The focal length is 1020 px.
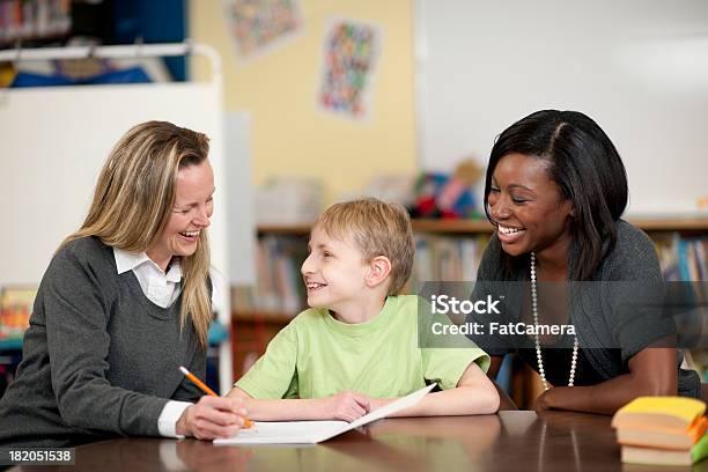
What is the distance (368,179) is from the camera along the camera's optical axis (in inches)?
168

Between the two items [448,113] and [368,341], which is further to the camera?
[448,113]

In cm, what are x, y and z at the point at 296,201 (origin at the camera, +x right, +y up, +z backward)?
(-24, 14, -426)

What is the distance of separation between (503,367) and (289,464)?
844 millimetres

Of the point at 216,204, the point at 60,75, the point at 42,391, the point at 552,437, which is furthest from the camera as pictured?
the point at 60,75

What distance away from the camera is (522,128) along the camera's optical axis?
1.63 metres

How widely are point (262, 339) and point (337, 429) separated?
2.98 m

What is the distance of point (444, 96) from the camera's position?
4098 mm

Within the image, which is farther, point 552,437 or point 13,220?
point 13,220

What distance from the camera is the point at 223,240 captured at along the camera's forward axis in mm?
3139

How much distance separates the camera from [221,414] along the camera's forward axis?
1344mm

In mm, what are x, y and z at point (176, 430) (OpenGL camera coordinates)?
(-241, -265, -1382)

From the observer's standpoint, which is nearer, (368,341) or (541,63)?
(368,341)

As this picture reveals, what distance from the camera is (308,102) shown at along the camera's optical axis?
4.43 metres

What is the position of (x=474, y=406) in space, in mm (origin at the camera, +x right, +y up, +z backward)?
(181, -256, -1522)

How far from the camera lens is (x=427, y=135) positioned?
4.13m

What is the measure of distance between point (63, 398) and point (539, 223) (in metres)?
0.77

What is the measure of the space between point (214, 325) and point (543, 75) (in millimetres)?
1677

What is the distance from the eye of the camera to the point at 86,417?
1429 mm

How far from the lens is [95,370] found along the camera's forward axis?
147 centimetres

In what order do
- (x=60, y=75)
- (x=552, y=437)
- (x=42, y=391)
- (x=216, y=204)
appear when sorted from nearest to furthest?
(x=552, y=437)
(x=42, y=391)
(x=216, y=204)
(x=60, y=75)

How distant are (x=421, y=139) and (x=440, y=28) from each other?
453 millimetres

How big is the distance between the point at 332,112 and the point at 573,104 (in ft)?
3.66
